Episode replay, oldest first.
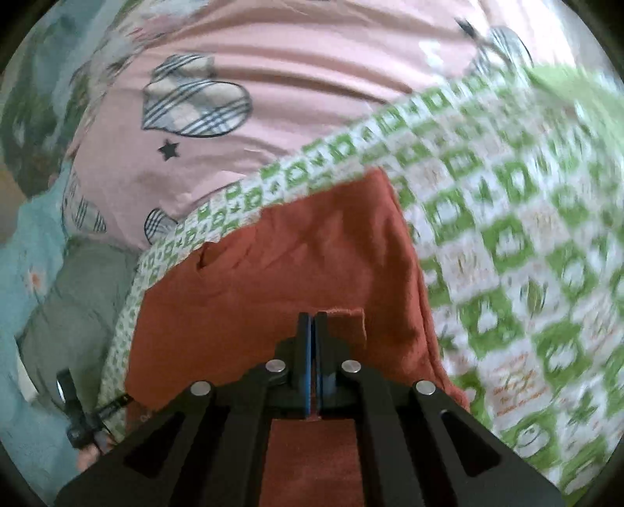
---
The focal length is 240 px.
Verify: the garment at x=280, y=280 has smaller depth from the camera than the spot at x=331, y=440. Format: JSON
{"answer": false}

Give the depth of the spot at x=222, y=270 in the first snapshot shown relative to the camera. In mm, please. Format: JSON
{"answer_mm": 306}

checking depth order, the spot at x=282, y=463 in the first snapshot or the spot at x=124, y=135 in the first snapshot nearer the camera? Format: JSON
{"answer": "spot at x=282, y=463 in the first snapshot"}

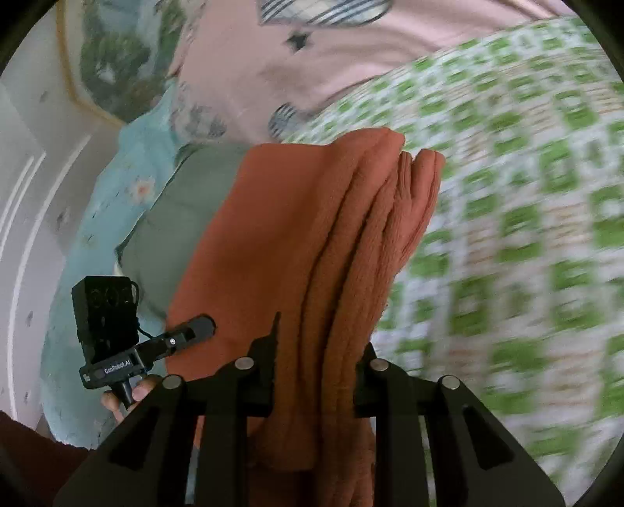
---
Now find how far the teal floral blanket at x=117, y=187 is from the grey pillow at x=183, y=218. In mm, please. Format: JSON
{"answer_mm": 299}

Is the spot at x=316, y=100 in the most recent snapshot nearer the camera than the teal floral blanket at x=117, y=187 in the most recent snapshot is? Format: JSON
{"answer": true}

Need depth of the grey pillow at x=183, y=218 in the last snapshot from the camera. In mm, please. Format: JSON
{"answer_mm": 579}

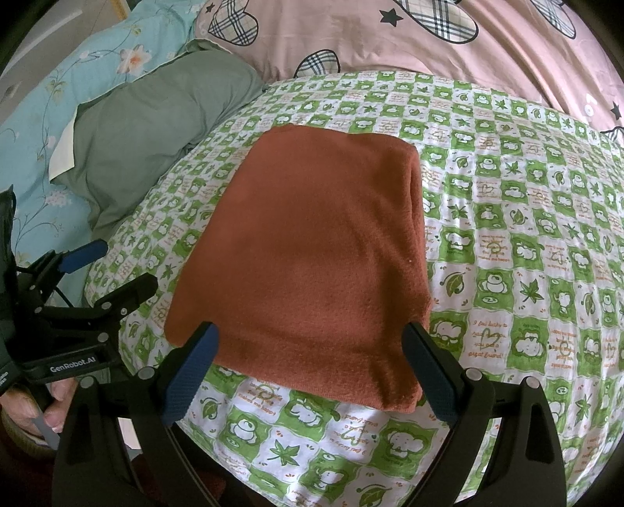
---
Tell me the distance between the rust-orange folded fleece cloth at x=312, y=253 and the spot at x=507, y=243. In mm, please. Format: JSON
{"answer_mm": 202}

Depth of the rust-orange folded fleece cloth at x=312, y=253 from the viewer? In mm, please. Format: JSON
{"answer_mm": 202}

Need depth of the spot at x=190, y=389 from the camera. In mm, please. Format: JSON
{"answer_mm": 77}

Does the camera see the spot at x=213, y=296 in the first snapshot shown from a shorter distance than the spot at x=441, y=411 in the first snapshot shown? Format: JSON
{"answer": false}

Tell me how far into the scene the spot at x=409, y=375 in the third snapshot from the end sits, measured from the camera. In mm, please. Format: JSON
{"answer_mm": 121}

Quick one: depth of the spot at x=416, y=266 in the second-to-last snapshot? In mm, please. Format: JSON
{"answer_mm": 194}

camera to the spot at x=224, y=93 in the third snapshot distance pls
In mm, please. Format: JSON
{"answer_mm": 477}

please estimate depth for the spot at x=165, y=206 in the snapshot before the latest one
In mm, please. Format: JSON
{"answer_mm": 592}

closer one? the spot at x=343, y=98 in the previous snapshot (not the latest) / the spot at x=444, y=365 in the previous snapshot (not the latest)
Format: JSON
{"answer": "spot at x=444, y=365 in the previous snapshot (not the latest)"}

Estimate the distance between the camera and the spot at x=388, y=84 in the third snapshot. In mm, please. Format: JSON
{"answer_mm": 385}

